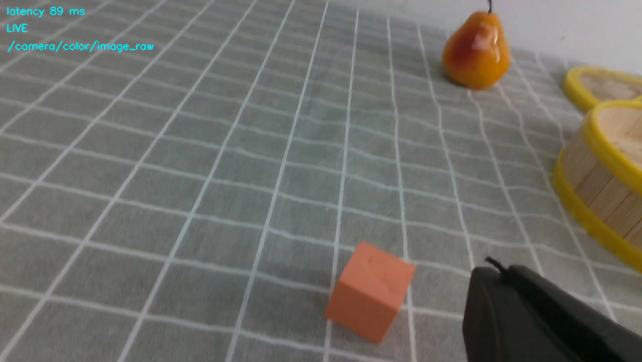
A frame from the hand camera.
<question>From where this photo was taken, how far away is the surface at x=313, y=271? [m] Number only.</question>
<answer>0.291</answer>
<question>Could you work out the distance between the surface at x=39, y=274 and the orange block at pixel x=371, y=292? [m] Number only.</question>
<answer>0.177</answer>
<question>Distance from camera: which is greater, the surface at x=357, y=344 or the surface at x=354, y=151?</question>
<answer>surface at x=354, y=151</answer>
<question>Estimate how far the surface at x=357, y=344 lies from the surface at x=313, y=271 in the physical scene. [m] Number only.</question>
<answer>0.055</answer>
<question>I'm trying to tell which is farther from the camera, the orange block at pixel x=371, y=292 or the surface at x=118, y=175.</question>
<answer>surface at x=118, y=175</answer>
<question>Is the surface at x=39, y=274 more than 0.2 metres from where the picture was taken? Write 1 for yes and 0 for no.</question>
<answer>1</answer>
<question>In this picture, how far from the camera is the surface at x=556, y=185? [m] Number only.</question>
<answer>0.433</answer>
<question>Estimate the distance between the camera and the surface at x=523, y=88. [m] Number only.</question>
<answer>0.643</answer>
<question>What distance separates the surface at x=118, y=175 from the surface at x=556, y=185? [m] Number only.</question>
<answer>0.382</answer>
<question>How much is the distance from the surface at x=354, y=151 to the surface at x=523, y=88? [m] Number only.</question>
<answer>0.358</answer>
